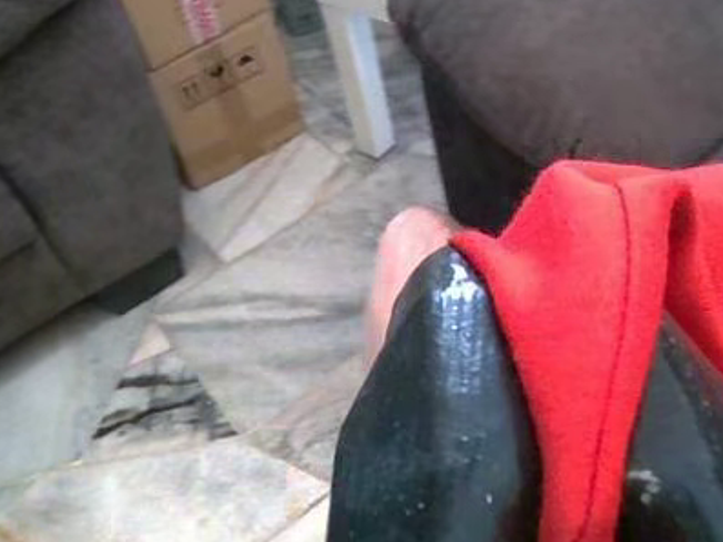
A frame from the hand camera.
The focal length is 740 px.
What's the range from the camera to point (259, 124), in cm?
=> Close to 123.8 cm.
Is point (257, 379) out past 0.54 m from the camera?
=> Yes.
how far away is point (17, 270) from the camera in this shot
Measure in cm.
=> About 94.0 cm.
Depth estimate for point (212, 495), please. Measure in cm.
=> The depth is 88.8 cm.
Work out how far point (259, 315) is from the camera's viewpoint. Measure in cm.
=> Somewhere near 105.1 cm.
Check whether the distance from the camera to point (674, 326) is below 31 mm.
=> No.
